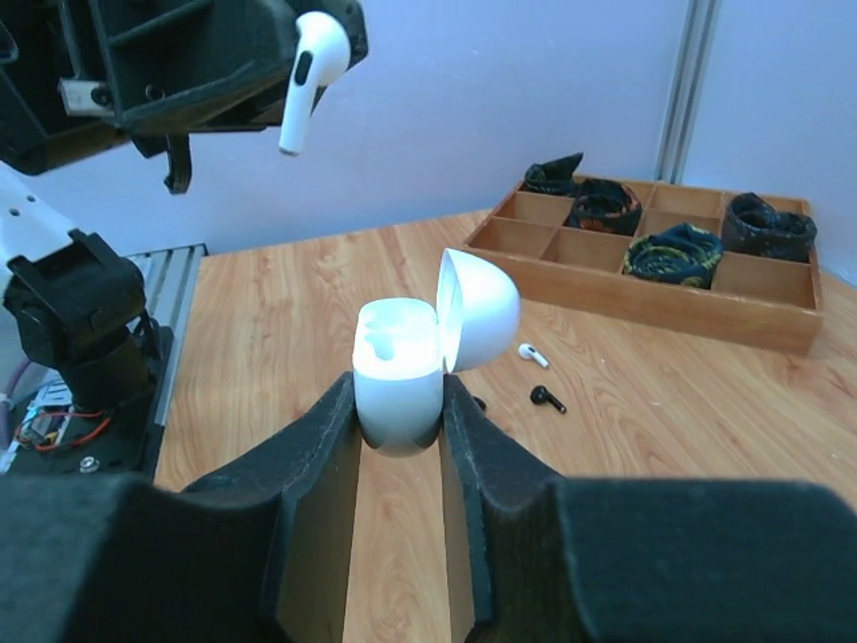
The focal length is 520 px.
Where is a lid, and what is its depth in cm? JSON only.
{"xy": [477, 308], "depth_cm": 11.3}
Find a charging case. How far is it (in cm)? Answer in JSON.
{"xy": [411, 342], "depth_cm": 11.9}
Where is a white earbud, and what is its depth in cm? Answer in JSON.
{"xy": [323, 56], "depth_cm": 11.7}
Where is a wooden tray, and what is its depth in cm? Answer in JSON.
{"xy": [552, 267], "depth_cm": 53.7}
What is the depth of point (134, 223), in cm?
69.1
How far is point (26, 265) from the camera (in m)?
0.366
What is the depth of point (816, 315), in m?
0.443
